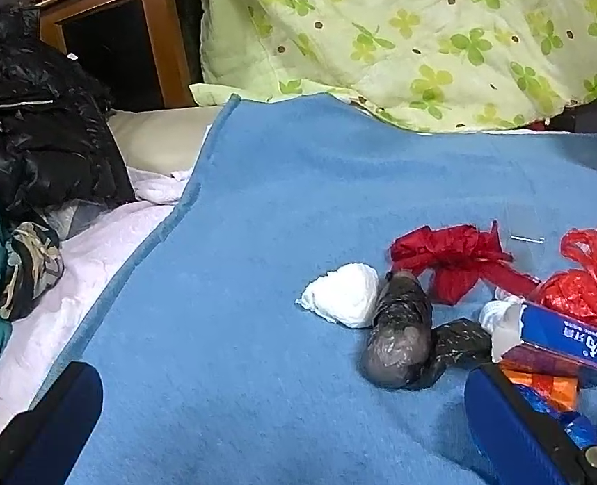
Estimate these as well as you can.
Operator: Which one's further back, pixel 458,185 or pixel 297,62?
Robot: Pixel 297,62
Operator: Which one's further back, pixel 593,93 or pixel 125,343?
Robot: Pixel 593,93
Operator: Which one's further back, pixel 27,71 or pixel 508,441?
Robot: Pixel 27,71
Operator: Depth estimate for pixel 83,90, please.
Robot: 79.6 cm
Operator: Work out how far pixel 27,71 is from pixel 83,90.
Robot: 13.8 cm
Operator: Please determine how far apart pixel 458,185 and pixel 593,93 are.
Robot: 56.1 cm
